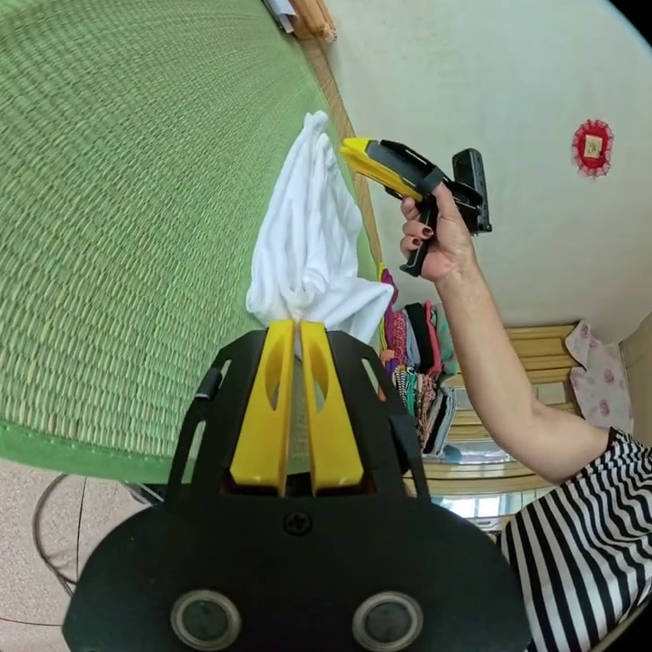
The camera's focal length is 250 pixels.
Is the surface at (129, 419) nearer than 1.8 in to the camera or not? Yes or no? no
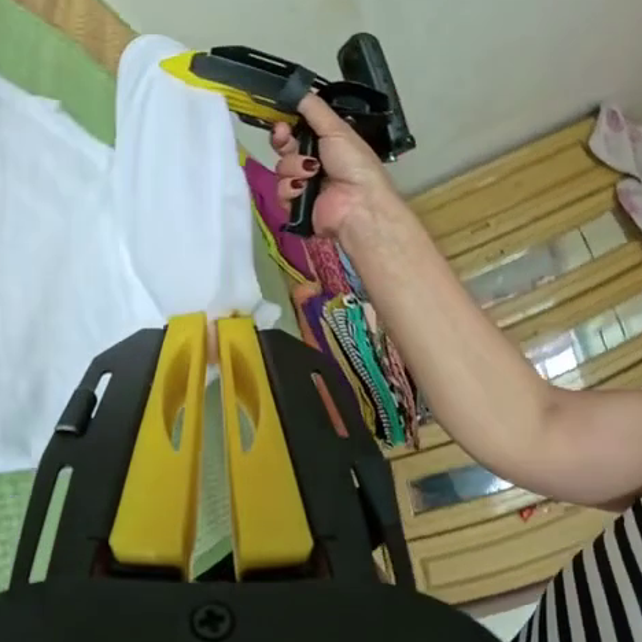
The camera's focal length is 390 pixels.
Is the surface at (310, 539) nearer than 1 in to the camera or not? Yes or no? no
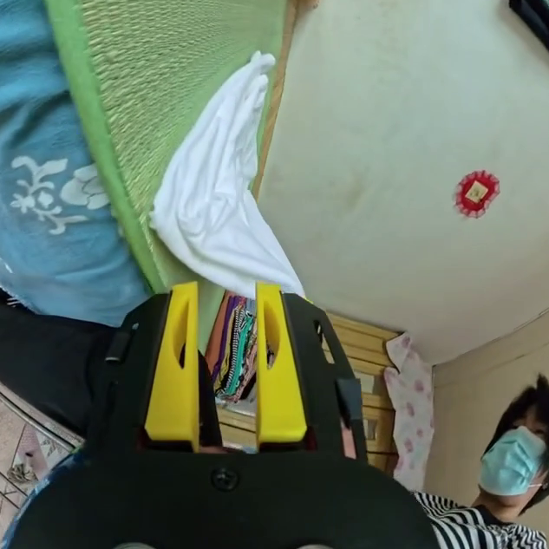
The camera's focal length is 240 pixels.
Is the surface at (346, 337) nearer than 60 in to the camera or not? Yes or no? no
